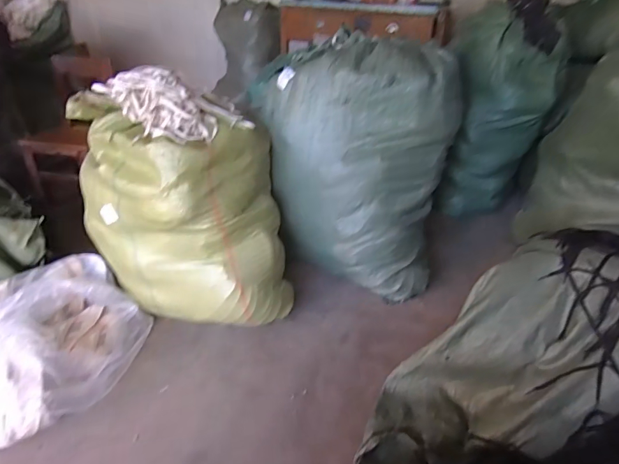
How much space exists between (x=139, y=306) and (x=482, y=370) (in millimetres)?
978

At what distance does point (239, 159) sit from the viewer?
103.0cm

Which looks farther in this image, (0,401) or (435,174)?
(435,174)

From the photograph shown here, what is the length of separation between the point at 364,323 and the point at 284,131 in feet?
2.159

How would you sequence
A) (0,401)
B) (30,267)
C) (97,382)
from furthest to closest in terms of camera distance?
(30,267) > (97,382) > (0,401)

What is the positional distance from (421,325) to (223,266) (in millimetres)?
632

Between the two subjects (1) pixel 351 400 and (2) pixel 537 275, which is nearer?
(2) pixel 537 275

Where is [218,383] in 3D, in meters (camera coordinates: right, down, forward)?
(-0.240, 0.400, 1.037)

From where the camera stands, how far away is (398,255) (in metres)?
1.299

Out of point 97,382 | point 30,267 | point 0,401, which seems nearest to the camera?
point 0,401

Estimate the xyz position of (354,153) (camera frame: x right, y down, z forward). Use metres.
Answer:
(0.138, -0.239, 1.177)

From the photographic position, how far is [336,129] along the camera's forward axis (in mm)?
1164

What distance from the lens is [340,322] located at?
126.4cm

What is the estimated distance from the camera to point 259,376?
3.499 ft

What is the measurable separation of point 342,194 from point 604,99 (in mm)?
806

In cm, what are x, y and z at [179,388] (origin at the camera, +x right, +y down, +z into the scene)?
(-33.7, 40.6, 102.2)

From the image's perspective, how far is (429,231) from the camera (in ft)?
4.885

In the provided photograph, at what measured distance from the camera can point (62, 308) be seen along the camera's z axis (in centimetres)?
112.3

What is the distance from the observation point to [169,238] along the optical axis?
1.026 meters

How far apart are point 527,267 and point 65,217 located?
168.4 cm

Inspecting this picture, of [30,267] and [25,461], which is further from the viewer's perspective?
[30,267]

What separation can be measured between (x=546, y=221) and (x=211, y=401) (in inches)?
53.16

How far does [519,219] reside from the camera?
1.601m
